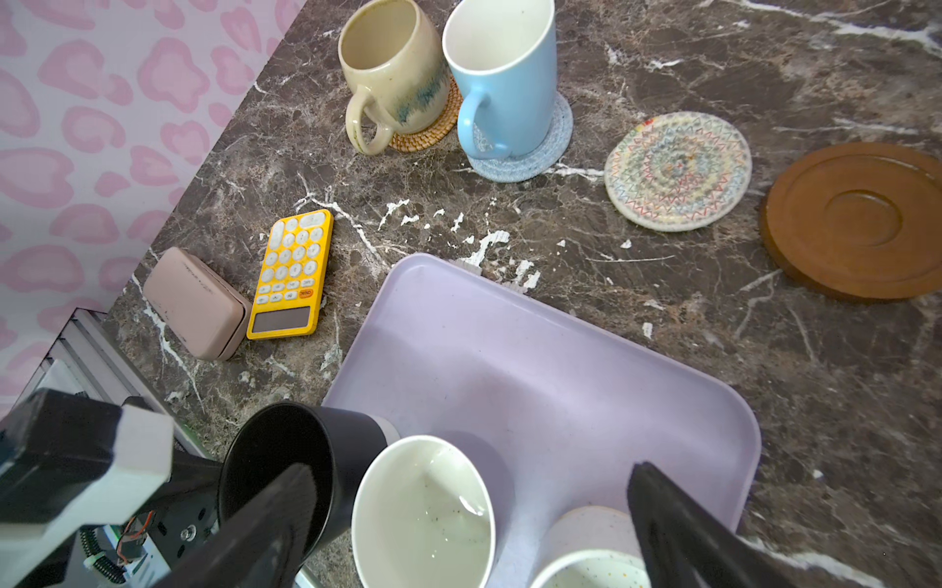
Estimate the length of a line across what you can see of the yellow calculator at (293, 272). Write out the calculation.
Actual span ≈ 13.7 cm
Opposite edges: (280, 336), (306, 212)
Apparent span = √((306 − 280)² + (336 − 212)²) = 127 px
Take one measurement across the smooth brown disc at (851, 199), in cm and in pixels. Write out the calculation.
Actual span ≈ 10.9 cm
Opposite edges: (851, 143), (851, 299)
Apparent span = 299 − 143 = 156 px
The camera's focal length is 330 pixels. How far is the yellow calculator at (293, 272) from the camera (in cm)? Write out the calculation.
Distance = focal length × actual span ÷ apparent span = 330 × 13.7 ÷ 127 = 35.6 cm
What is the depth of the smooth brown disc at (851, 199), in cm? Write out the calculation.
Distance = focal length × actual span ÷ apparent span = 330 × 10.9 ÷ 156 = 23.1 cm
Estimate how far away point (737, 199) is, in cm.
25.3
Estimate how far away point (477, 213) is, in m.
0.330
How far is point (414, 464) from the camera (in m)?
0.238
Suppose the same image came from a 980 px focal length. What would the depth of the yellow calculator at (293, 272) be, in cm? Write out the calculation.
Distance = focal length × actual span ÷ apparent span = 980 × 13.7 ÷ 127 = 105.7 cm
